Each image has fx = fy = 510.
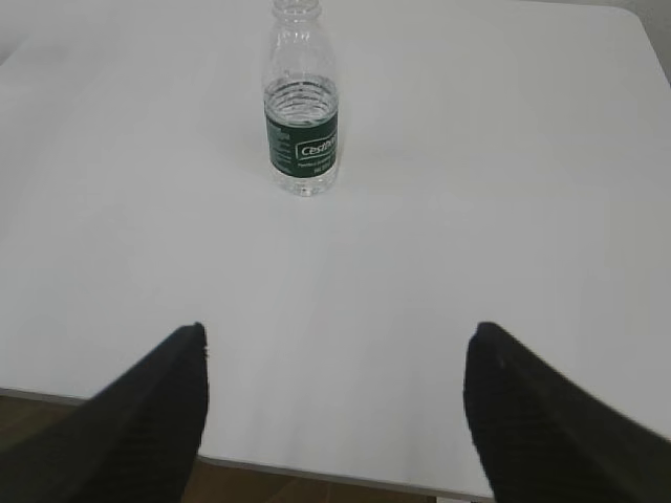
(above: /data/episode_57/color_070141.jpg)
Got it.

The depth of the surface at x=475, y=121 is 51.9 cm.
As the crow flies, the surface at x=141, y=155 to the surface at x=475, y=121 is 32.7 cm.
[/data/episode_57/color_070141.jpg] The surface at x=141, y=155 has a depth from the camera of 48.3 cm.
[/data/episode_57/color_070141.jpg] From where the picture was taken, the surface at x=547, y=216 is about 44.1 cm away.
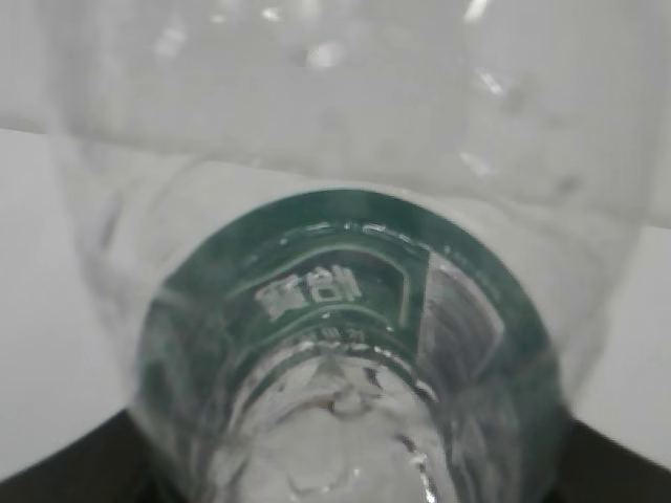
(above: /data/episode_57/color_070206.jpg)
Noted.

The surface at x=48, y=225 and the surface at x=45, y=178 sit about 6.9 cm from each other.
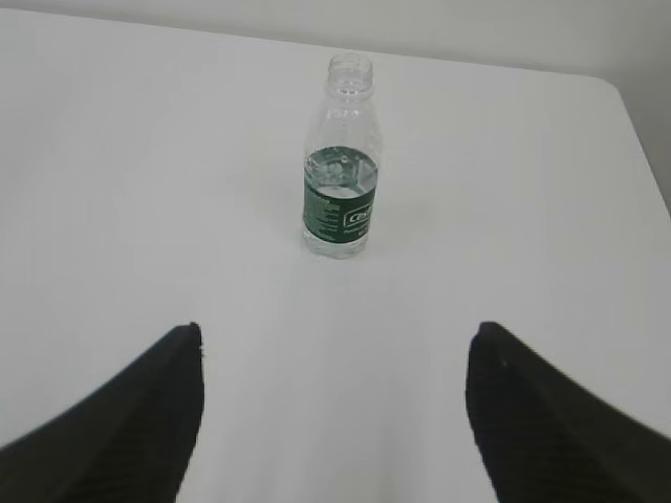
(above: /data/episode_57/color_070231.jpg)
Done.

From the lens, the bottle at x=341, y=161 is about 36.9 cm away.
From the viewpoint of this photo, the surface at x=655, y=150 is 73.8 cm away.
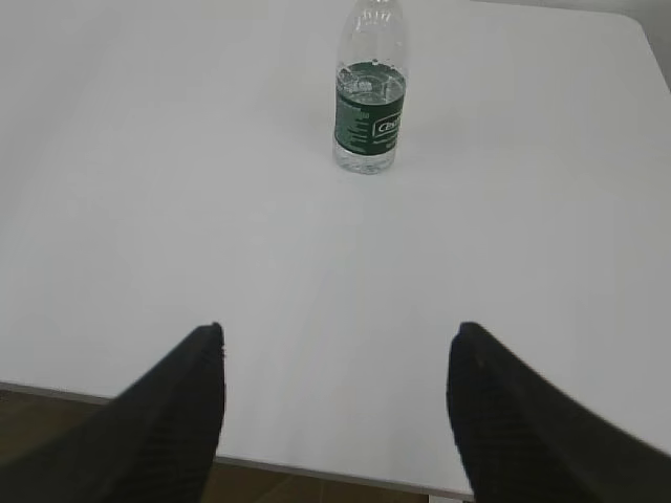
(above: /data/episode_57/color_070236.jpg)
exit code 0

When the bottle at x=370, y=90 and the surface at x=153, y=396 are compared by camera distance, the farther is the bottle at x=370, y=90.
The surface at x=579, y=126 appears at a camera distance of 52.3 cm.
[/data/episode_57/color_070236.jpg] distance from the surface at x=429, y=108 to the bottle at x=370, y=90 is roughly 14.6 cm
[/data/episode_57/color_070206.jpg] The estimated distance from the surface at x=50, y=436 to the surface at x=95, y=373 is 4.2 cm.
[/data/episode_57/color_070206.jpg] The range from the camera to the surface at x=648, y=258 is 40.8 cm.
